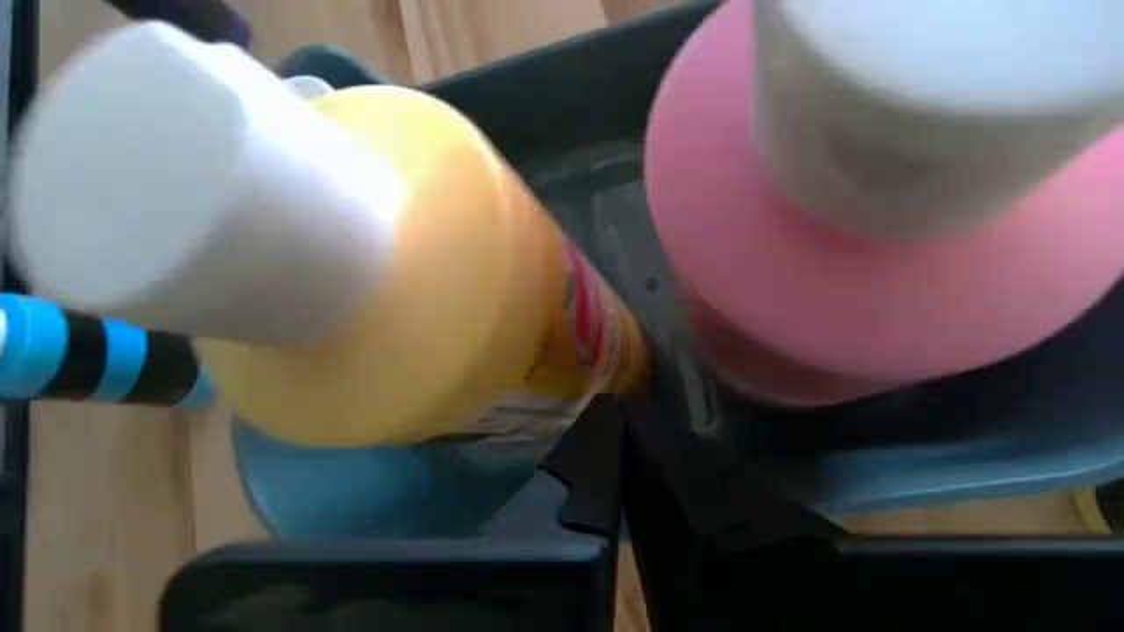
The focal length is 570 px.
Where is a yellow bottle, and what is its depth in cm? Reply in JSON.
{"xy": [408, 318], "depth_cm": 6.5}
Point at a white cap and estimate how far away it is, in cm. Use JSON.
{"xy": [204, 204], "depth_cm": 4.6}
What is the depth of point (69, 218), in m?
0.048
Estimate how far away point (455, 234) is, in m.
0.067
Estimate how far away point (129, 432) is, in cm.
25.3
